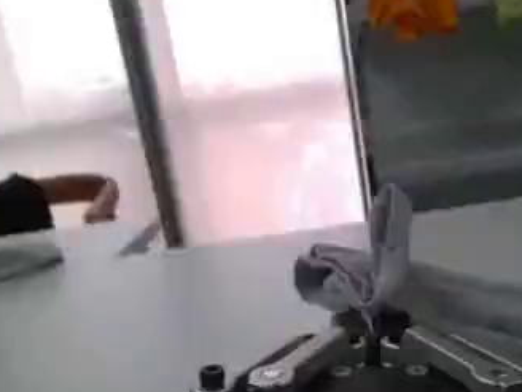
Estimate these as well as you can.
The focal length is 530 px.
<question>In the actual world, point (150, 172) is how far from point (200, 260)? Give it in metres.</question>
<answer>around 1.286m</answer>
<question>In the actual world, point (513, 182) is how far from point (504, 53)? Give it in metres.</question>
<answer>around 0.368m</answer>
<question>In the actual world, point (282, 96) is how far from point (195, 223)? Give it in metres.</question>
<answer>around 0.548m</answer>
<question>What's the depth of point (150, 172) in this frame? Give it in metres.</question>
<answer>around 1.866m</answer>
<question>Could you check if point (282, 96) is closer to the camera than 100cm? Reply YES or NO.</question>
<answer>NO</answer>
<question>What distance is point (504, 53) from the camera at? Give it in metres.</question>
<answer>around 1.388m</answer>
